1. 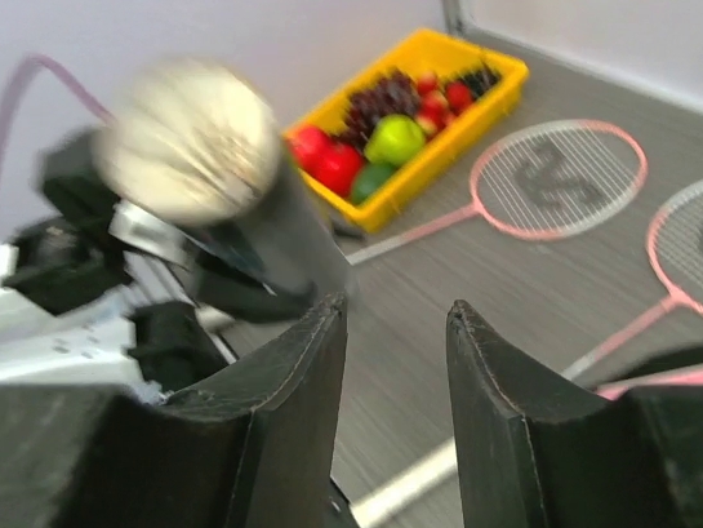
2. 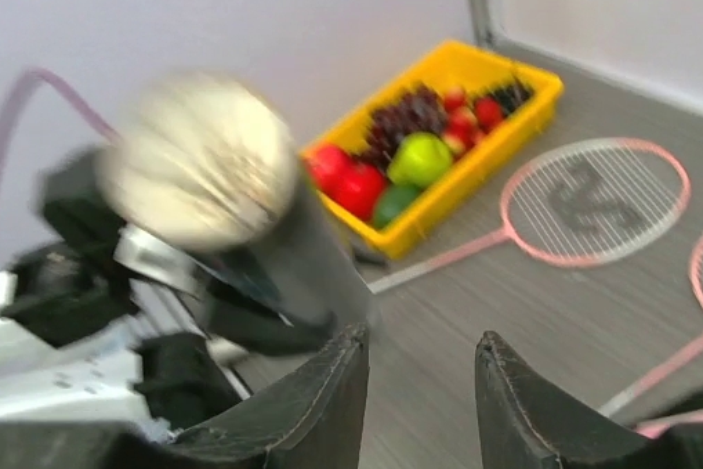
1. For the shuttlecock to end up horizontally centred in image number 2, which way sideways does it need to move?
right
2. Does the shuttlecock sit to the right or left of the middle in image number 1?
left
